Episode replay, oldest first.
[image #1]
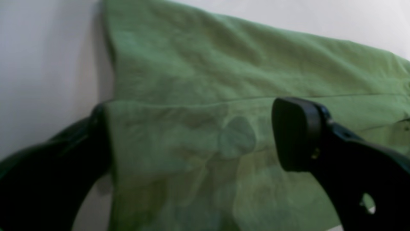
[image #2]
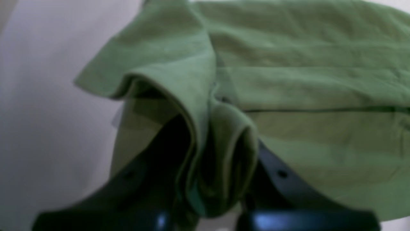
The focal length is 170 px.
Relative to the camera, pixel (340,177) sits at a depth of 5 in.
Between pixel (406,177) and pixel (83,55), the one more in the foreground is pixel (406,177).
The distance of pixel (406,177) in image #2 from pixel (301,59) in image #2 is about 5 in.
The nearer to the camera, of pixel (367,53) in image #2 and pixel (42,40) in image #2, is pixel (367,53) in image #2.
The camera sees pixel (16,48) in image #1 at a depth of 4 in.
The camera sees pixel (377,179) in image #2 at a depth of 5 in.
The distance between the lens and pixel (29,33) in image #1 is 4 in.
